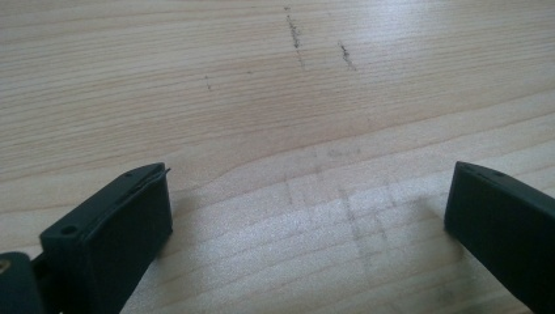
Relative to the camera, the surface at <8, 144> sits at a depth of 4 inches.
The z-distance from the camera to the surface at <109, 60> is 5 inches.
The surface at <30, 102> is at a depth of 5 inches.
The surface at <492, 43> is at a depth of 5 inches.
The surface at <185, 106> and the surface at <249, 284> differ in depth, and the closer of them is the surface at <249, 284>.
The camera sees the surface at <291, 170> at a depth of 4 inches.
